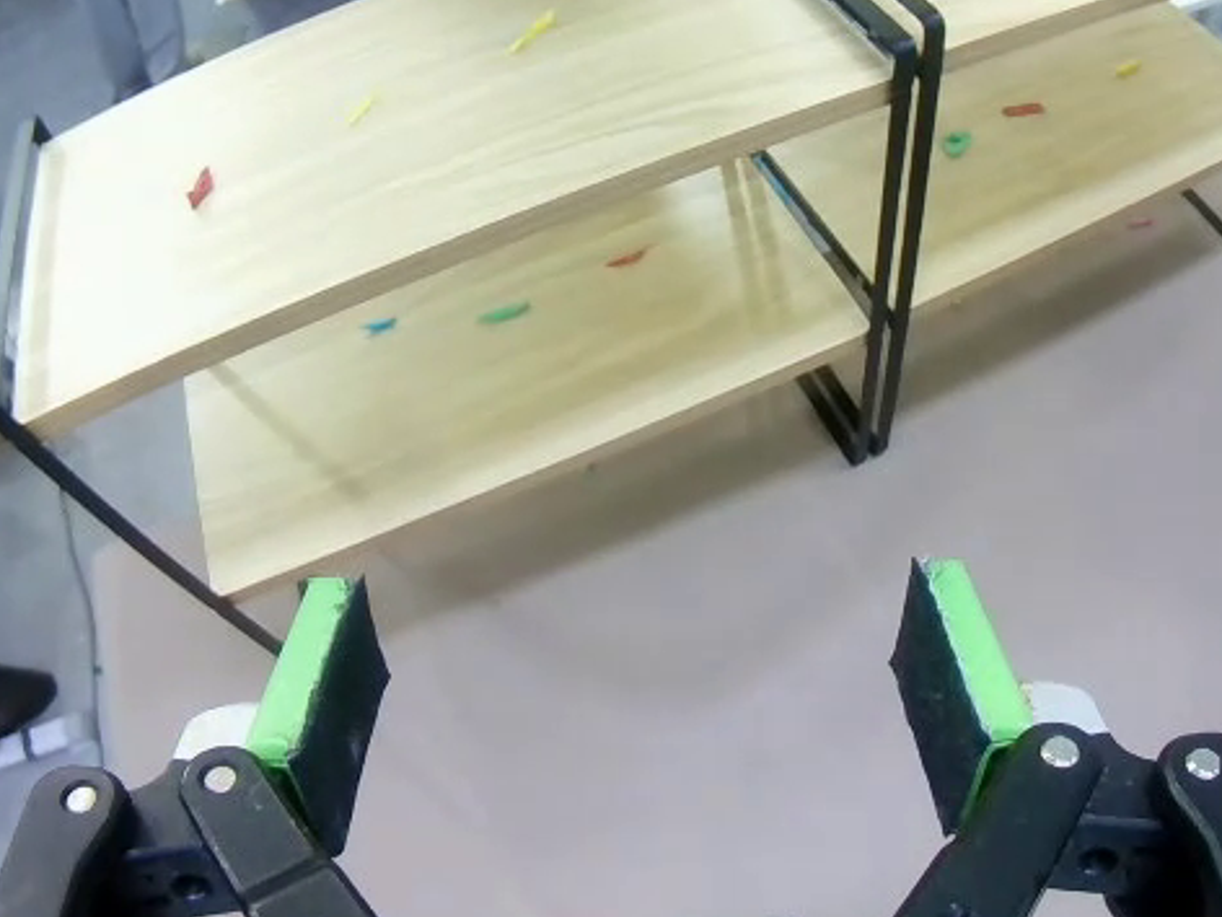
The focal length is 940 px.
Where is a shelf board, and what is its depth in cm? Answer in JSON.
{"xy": [340, 433], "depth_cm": 52.1}
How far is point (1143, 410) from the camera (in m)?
0.625
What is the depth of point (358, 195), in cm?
36.7
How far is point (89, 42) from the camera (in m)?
2.897
